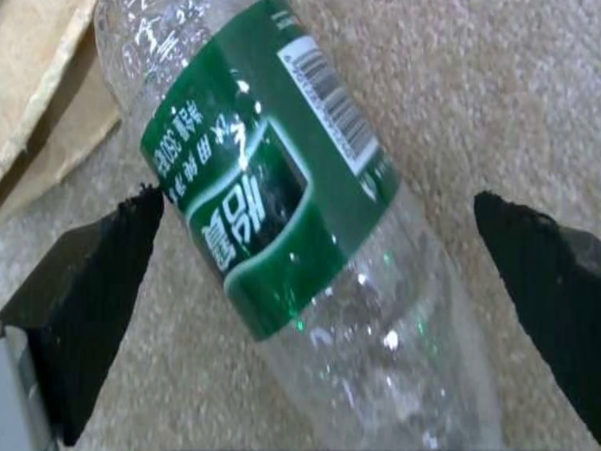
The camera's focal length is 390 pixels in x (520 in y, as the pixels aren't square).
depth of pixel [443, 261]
Approximately 11.7 centimetres.
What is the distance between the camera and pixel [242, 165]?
Looks like 9.7 centimetres.
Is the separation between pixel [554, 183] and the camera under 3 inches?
no
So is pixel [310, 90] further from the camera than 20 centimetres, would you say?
no
